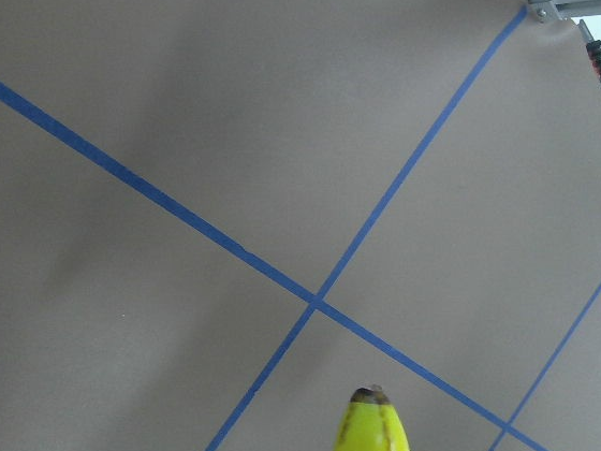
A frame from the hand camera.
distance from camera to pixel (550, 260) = 64 cm
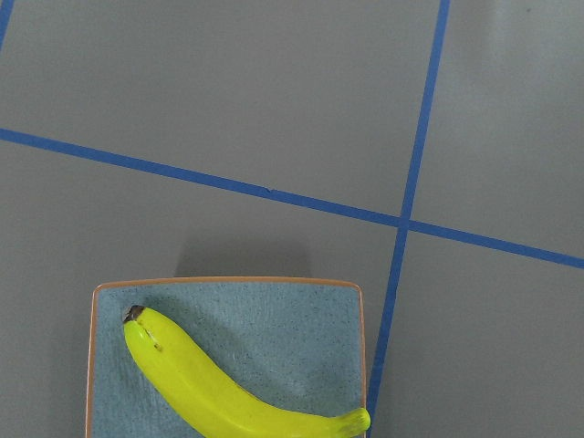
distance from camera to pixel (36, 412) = 37 cm
